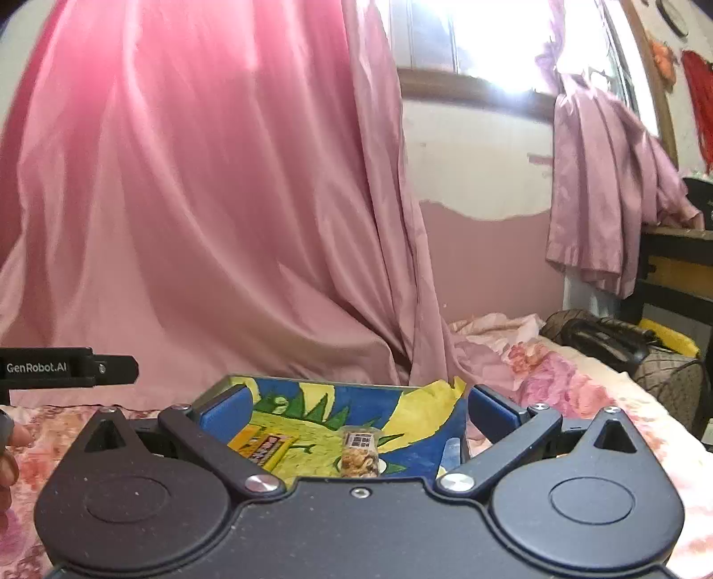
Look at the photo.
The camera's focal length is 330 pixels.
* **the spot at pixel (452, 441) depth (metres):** 0.340
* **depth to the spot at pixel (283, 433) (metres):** 0.401
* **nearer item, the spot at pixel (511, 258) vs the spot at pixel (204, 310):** spot at pixel (204, 310)
